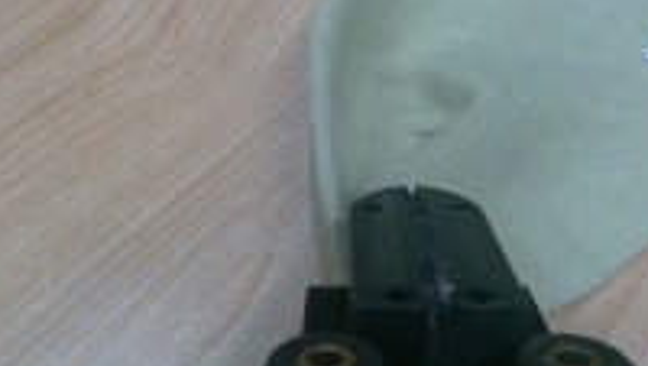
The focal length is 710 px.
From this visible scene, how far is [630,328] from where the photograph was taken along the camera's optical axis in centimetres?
10.6

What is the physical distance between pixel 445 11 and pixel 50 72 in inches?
3.04

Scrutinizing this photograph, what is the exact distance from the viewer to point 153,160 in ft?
0.42

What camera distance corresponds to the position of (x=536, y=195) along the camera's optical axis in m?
0.10

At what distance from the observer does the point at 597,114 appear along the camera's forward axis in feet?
0.36

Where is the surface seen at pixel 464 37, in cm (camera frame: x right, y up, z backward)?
(2.3, 2.4, -11.5)

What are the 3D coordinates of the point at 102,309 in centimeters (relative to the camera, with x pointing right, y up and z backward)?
(-3.7, -2.1, -11.7)

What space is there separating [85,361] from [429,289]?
2.53 inches

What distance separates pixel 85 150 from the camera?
0.13 metres

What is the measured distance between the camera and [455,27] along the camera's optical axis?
117 millimetres

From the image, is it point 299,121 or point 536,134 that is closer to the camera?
point 536,134

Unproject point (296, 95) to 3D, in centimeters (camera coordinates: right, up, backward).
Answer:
(-0.5, 1.5, -12.7)

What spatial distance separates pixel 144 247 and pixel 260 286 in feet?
0.07

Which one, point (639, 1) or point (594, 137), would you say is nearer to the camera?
point (594, 137)

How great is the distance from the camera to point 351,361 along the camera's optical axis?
2.76 inches

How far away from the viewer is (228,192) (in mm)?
124

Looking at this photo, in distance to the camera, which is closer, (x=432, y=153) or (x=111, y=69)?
(x=432, y=153)

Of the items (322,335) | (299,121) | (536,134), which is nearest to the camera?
(322,335)

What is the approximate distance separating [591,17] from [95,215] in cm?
9.6

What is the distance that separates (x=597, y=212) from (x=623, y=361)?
4.0 centimetres

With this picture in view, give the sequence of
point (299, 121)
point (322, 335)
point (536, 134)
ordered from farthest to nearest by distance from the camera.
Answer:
point (299, 121) → point (536, 134) → point (322, 335)

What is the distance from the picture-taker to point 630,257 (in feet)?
0.36

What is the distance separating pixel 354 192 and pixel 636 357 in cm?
5.0
